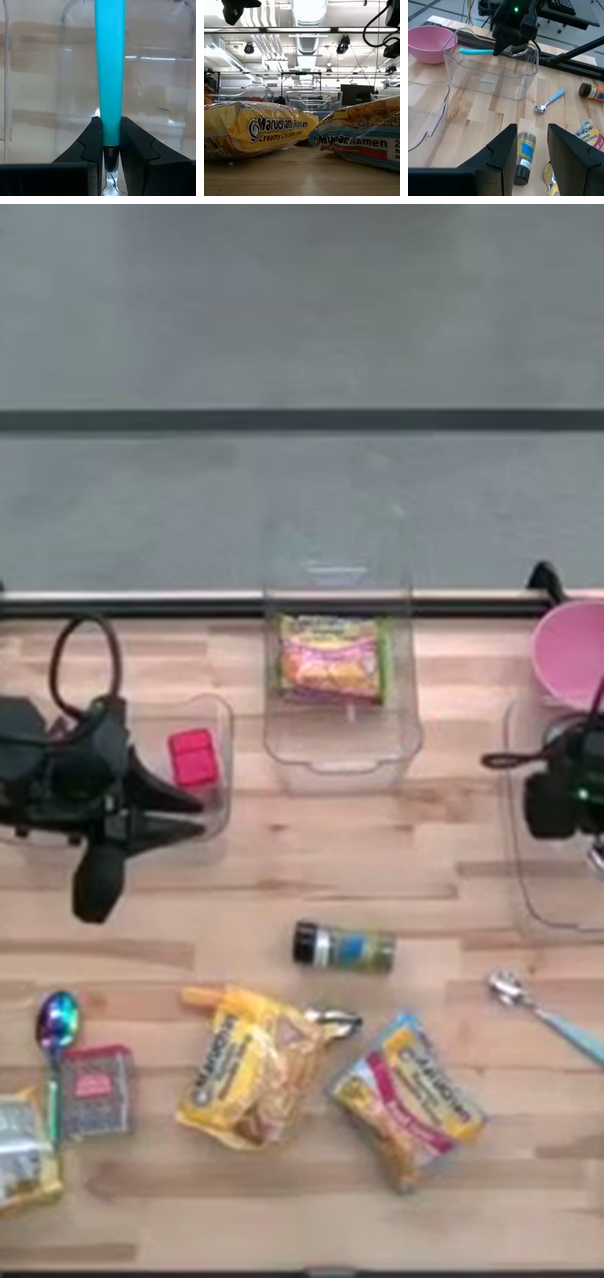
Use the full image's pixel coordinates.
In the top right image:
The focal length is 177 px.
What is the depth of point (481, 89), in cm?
50.7
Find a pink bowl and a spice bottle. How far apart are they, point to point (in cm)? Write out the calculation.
Pink bowl: pixel (429, 42), depth ≈ 57.8 cm
Spice bottle: pixel (524, 155), depth ≈ 35.4 cm
Offset across the image ≈ 42.9 cm
Depth offset = 57.8 - 35.4 = 22.4 cm
Total distance = √(offset across the image² + depth offset²) = √(42.9² + 22.4²) = 48.4 cm
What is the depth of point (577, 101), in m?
0.58
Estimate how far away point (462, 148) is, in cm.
38.2
